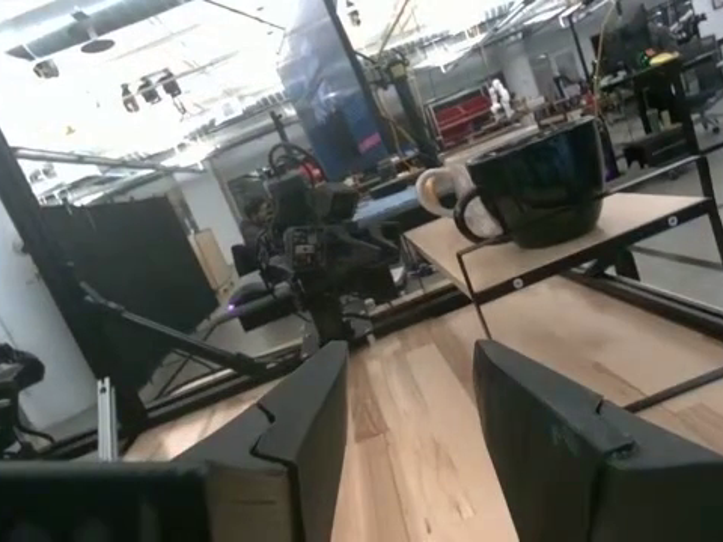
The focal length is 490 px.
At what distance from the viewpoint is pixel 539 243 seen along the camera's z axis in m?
0.409

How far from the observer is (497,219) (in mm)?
429

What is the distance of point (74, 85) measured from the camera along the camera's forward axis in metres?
3.953

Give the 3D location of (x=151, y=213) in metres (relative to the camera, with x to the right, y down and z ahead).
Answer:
(-1.860, -0.513, 4.327)

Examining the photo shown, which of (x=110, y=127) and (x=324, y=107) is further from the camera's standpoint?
(x=110, y=127)

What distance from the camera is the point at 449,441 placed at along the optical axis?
46.1cm

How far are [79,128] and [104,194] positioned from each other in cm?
56.5

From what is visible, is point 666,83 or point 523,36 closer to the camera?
point 666,83

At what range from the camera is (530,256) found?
40.0cm

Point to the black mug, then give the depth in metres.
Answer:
(543, 179), 0.390 metres

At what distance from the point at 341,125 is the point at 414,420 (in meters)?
0.884

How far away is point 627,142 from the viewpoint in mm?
4248

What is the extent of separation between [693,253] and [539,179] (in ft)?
8.337

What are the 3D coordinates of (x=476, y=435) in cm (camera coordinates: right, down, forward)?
(10.8, 15.4, 45.5)

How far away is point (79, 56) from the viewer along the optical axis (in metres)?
3.662

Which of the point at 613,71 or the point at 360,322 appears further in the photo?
the point at 613,71

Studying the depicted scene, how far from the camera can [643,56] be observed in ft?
12.618

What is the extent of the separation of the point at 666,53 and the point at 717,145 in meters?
1.116
